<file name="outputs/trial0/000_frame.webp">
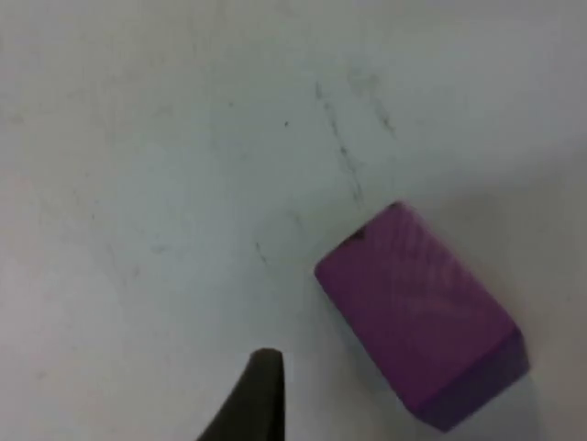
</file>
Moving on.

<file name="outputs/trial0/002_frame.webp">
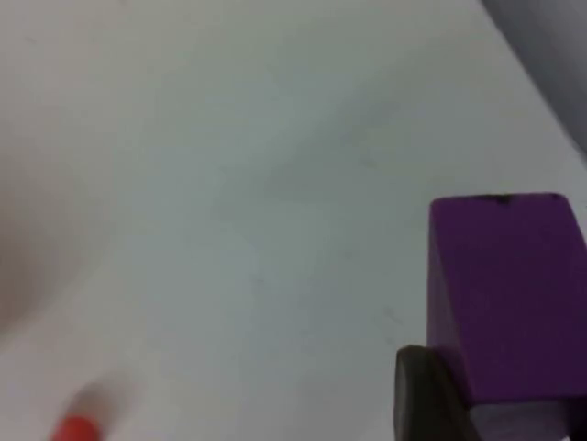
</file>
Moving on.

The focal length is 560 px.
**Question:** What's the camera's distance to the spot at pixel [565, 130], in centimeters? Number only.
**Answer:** 41.3

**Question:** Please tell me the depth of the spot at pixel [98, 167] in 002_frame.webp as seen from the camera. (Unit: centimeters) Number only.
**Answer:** 34.6

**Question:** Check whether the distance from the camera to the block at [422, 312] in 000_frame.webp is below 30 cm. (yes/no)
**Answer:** Yes.

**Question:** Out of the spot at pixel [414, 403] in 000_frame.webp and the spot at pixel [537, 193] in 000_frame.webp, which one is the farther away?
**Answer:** spot at pixel [537, 193] in 000_frame.webp

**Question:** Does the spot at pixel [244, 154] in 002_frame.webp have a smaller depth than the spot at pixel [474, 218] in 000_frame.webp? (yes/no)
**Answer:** No.

